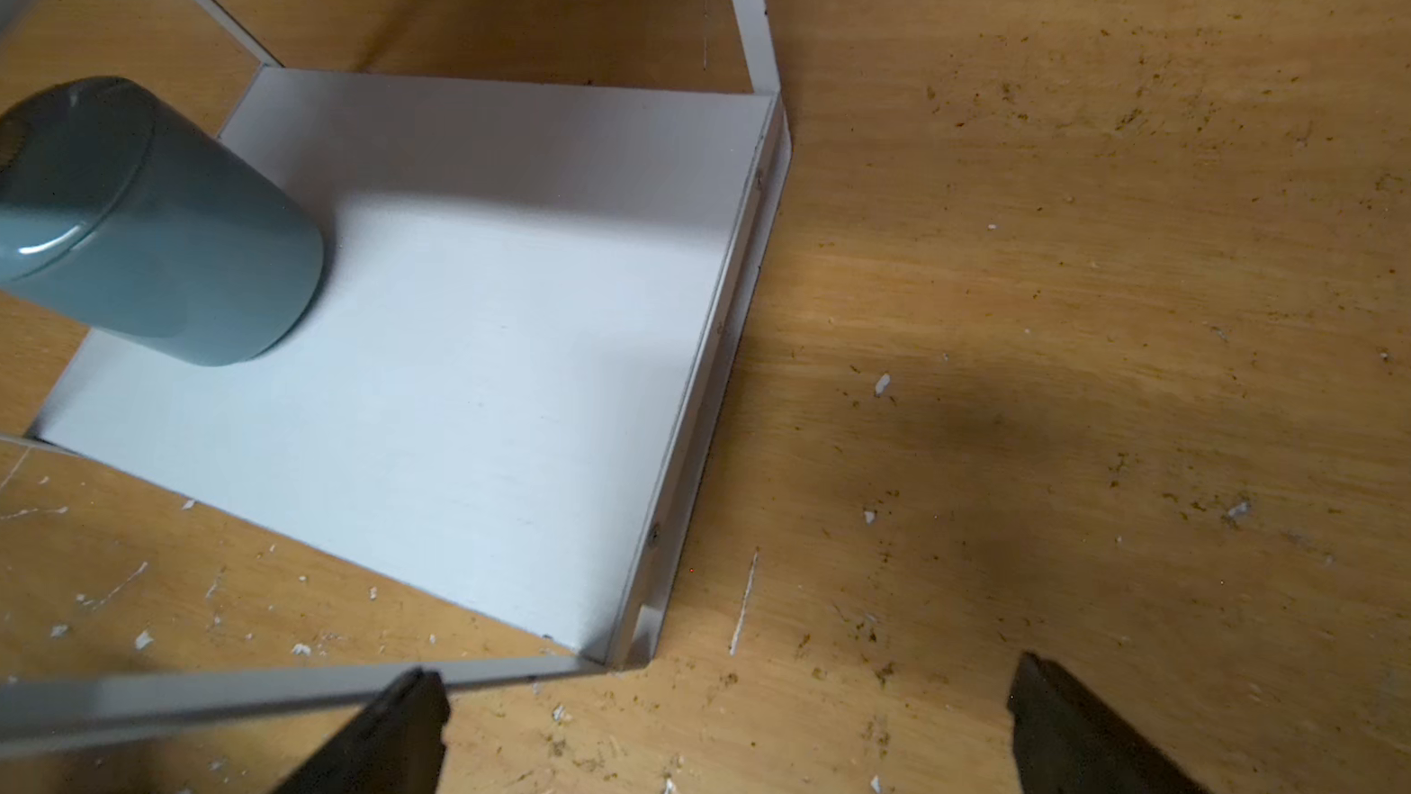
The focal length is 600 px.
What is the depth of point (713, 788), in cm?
18.9
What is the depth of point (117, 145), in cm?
18.8
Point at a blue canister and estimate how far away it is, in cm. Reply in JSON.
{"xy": [100, 207], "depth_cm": 18.2}
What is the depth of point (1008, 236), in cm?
23.0
